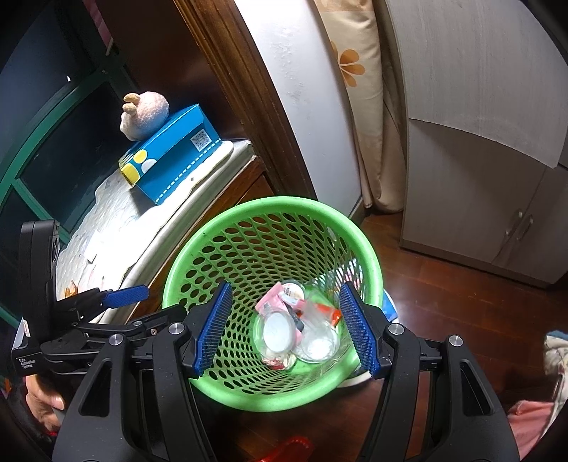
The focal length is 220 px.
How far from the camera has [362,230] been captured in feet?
2.724

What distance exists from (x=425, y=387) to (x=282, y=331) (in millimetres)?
501

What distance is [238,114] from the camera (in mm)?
305

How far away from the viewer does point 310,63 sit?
39.7 cm

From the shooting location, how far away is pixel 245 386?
0.204 meters

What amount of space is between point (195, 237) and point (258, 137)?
192 millimetres

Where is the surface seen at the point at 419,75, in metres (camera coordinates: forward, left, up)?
(0.263, -0.239, 0.274)

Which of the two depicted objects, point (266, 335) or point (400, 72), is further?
point (400, 72)

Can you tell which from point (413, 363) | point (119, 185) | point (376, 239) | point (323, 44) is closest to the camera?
point (413, 363)

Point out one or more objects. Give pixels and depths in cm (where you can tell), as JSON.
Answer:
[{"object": "pale plush toy", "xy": [146, 114], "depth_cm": 25.2}, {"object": "dark wooden floor", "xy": [444, 302], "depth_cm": 54.5}, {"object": "grey cabinet", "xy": [479, 160]}]

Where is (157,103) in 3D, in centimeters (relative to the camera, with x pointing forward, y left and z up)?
(26.0, 20.3, 19.8)

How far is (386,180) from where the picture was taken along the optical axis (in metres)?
0.701

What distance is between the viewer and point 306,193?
1.570ft

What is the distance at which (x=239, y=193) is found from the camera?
0.361 m

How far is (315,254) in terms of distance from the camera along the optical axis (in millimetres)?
360

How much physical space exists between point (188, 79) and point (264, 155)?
0.197 metres

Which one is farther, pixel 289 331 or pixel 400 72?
pixel 400 72

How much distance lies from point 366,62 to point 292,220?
40.5 centimetres
